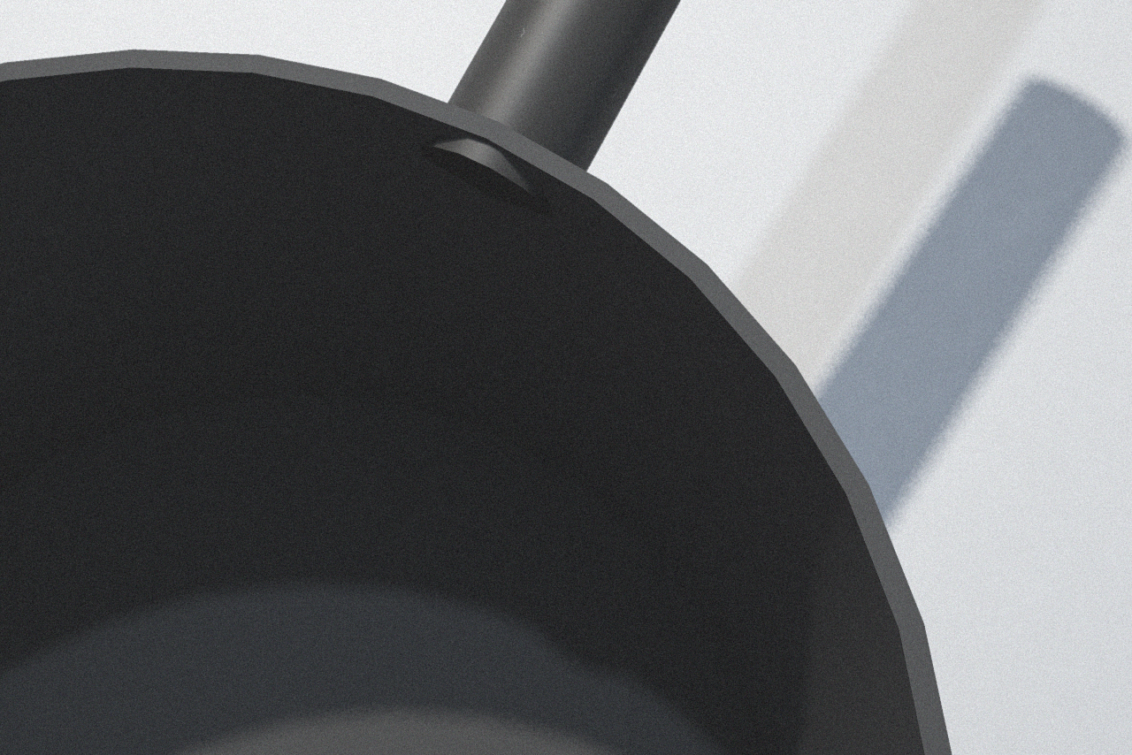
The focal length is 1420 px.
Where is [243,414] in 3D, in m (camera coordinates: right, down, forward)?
(-0.067, 0.008, 0.293)

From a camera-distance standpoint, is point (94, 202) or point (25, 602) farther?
point (25, 602)

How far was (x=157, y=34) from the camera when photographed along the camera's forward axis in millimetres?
335

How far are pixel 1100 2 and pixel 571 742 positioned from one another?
21.2 centimetres

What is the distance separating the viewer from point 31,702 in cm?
27.1

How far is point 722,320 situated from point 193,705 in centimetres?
14.7

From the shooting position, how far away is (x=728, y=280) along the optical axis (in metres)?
0.31

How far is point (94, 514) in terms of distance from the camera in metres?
0.28

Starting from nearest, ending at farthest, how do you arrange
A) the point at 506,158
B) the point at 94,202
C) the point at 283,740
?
the point at 506,158 < the point at 94,202 < the point at 283,740

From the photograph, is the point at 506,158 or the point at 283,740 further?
the point at 283,740

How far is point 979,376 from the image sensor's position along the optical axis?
298 millimetres

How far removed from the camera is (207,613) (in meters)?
0.28

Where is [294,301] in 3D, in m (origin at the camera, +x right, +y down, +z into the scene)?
(-0.049, -0.014, 0.255)

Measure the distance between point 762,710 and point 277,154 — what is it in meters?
0.13

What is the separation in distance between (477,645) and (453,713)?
13mm

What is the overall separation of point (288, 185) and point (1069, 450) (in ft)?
0.56

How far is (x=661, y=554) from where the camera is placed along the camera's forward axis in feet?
0.90

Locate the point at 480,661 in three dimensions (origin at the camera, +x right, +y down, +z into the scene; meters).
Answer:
(-0.016, 0.055, 0.272)

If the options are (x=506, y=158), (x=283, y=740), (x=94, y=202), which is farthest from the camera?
(x=283, y=740)

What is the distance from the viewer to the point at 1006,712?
0.27 m

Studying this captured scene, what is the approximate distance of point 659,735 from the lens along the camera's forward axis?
26.6 cm

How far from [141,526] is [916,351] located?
0.16m

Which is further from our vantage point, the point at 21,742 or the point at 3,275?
the point at 21,742
